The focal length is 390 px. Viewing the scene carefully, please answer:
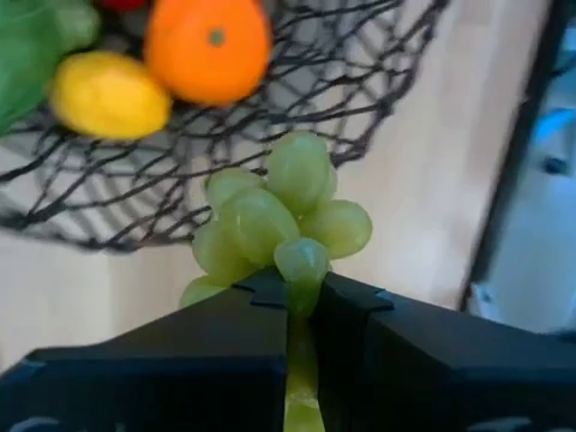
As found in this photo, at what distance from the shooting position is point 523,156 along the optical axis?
0.41 meters

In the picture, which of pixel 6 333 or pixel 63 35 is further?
pixel 6 333

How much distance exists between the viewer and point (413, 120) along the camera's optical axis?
1.160 feet

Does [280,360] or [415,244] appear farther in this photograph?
[415,244]

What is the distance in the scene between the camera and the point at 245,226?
0.350 feet

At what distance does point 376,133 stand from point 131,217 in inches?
8.54

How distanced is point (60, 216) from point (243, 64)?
177mm

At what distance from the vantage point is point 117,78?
213mm

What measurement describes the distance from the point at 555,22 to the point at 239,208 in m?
0.39

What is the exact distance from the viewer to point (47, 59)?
0.633 ft

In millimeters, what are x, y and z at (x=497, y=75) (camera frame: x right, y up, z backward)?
(190, 129, -366)

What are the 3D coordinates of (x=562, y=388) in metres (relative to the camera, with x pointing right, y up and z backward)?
(0.029, -0.018, -0.043)

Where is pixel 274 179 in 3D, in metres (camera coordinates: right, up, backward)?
(-0.004, 0.011, -0.116)

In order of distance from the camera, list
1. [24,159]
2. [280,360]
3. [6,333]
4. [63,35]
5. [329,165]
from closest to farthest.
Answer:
[280,360]
[329,165]
[63,35]
[24,159]
[6,333]

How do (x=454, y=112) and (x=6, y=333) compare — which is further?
(x=454, y=112)

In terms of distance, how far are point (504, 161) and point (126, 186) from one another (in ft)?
1.19

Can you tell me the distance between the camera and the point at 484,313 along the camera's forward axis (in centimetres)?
45.9

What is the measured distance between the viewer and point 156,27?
0.688ft

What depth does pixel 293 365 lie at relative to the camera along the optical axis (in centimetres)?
9.3

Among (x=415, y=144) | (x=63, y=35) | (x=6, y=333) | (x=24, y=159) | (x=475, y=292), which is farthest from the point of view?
(x=475, y=292)

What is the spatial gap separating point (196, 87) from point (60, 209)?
0.471 feet

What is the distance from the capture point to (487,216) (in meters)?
0.43

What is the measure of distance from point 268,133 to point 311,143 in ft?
0.63
